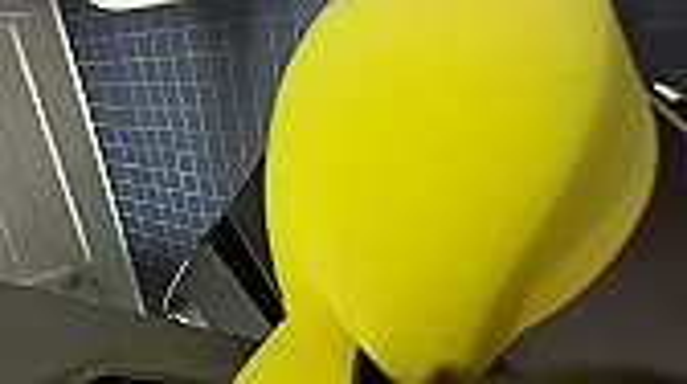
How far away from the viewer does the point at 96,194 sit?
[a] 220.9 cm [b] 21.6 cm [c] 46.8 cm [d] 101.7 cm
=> [d] 101.7 cm
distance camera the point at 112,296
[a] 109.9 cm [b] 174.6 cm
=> [a] 109.9 cm
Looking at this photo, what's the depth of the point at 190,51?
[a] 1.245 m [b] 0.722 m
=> [b] 0.722 m
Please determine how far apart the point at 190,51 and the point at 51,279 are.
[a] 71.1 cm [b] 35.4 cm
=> [a] 71.1 cm
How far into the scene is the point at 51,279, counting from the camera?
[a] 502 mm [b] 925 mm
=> [b] 925 mm
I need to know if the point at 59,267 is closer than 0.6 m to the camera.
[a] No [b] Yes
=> [a] No
